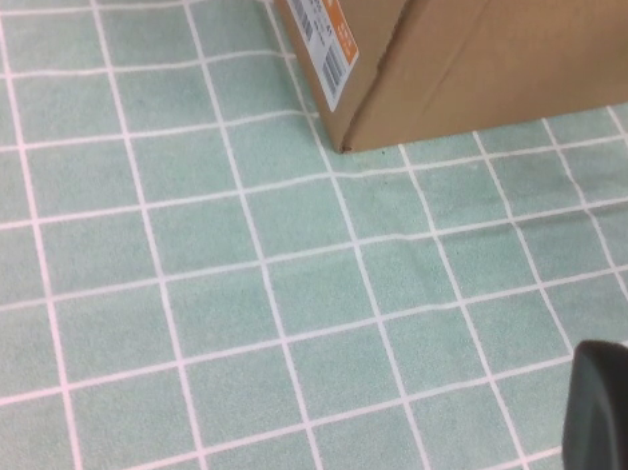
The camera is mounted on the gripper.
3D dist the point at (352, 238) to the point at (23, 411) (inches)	6.5
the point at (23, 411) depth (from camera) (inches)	12.9
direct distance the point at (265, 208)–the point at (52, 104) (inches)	4.4
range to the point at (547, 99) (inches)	17.4
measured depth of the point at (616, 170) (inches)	17.8
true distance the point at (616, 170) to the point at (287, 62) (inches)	7.6
